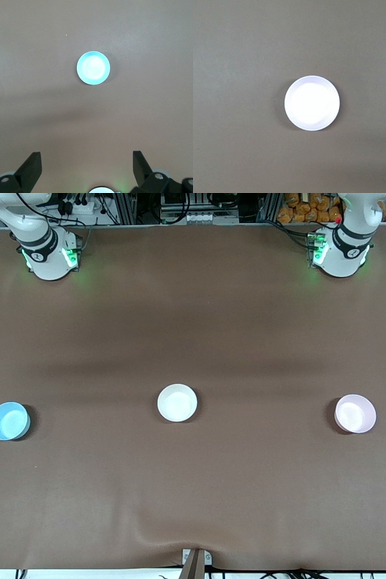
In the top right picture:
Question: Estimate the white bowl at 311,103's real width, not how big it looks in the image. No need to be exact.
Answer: Approx. 13 centimeters.

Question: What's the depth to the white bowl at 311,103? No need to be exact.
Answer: Approx. 63 centimeters.

